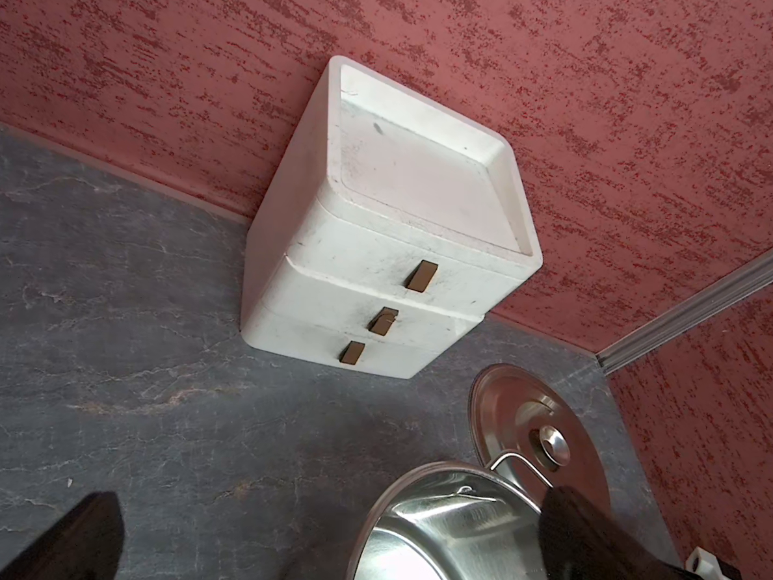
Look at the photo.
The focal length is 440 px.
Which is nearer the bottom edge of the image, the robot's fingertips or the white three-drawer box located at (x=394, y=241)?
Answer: The robot's fingertips
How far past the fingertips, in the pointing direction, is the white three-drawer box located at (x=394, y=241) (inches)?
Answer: 12.8 inches
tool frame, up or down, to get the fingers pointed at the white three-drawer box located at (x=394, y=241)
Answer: Down
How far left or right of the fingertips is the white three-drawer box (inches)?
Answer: Right by 2.4 inches
